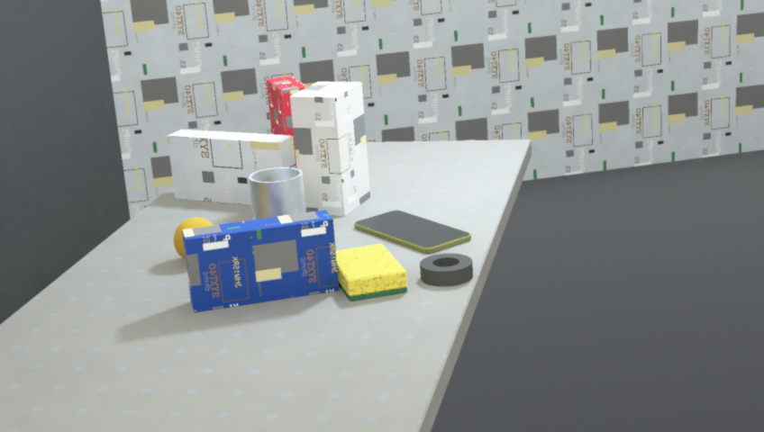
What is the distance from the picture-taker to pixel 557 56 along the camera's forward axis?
4855mm

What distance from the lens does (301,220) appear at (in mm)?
1471

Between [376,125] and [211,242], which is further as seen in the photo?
[376,125]

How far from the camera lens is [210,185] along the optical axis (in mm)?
1874

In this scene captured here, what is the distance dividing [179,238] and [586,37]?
3482 millimetres

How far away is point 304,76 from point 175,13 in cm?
51.1

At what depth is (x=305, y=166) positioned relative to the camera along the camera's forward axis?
176.7 cm

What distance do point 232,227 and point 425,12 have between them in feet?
10.957

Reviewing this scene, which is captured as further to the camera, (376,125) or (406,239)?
(376,125)

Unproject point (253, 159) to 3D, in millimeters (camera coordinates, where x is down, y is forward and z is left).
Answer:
(-80, 1825, 182)

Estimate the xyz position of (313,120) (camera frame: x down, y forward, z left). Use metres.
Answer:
(-0.130, 1.740, 0.092)

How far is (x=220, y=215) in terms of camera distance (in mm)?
1815

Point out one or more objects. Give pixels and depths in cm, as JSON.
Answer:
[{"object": "phone", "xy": [413, 231], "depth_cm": 165.9}]

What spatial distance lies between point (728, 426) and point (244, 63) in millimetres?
2340

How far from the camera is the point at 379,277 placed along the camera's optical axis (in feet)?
4.793

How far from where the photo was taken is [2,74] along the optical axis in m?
1.862

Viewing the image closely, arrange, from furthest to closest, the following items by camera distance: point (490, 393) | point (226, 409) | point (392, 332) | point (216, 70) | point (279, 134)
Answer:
point (216, 70), point (490, 393), point (279, 134), point (392, 332), point (226, 409)

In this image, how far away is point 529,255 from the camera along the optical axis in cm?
416.1
